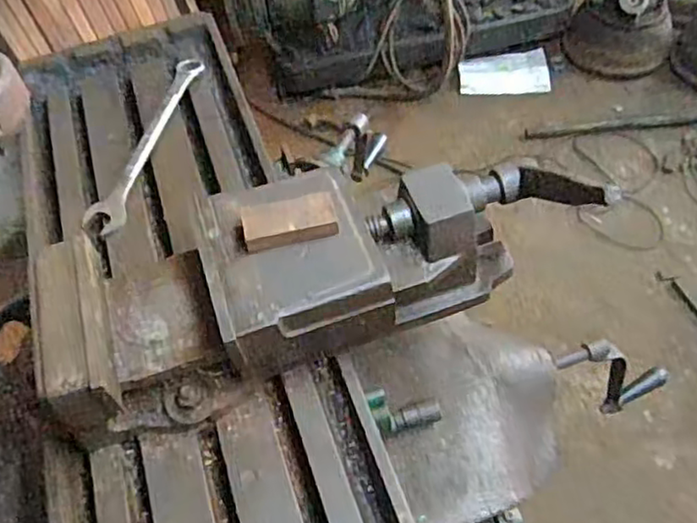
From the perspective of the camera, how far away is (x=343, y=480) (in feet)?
1.725

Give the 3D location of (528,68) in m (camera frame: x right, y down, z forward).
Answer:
(0.567, -0.607, 2.153)

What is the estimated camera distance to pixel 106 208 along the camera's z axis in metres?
0.716

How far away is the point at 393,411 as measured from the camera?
27.65 inches

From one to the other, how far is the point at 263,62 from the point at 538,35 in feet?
2.903

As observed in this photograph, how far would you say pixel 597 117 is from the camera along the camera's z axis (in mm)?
2003

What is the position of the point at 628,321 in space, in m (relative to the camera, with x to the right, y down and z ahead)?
(0.670, 0.143, 1.637)

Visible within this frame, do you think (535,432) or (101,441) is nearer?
(101,441)

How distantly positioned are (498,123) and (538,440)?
4.578 ft

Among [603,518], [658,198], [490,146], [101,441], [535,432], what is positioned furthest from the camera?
[490,146]

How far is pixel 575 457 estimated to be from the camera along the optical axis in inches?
55.97

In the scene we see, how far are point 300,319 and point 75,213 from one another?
35.0 centimetres

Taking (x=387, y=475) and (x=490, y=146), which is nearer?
(x=387, y=475)

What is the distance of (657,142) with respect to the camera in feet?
6.272

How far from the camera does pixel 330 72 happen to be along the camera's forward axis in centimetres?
203.4

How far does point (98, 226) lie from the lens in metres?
0.710

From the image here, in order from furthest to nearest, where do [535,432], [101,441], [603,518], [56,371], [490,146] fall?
[490,146] > [603,518] > [535,432] > [101,441] > [56,371]

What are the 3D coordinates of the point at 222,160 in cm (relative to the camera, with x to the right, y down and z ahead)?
(-13.7, -11.0, 74.4)

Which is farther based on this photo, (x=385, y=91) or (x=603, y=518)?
(x=385, y=91)

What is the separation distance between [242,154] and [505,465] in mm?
451

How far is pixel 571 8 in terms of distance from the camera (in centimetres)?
212.0

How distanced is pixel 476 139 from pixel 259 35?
700 millimetres

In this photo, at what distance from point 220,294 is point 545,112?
173.7 centimetres
